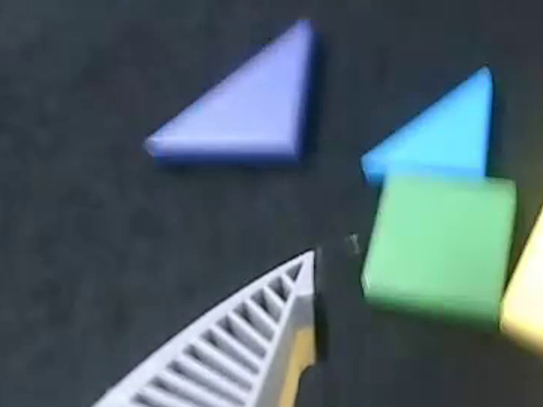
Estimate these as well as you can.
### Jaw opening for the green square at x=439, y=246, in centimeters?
It measures about 3.5 cm.

